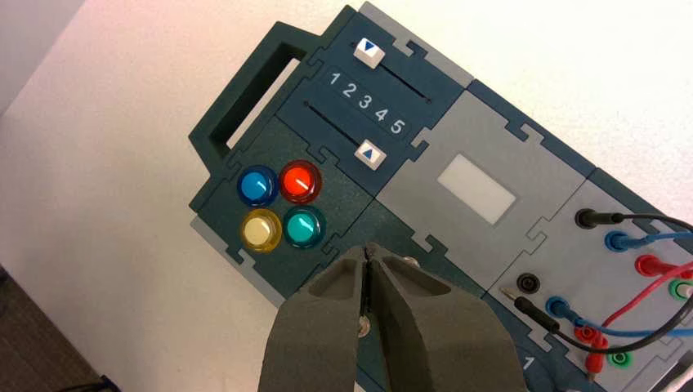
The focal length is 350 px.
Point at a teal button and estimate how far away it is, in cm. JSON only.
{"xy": [302, 227], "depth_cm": 25.1}
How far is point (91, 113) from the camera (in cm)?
40.1
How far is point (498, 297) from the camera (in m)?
0.23
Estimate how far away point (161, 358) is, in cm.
37.1
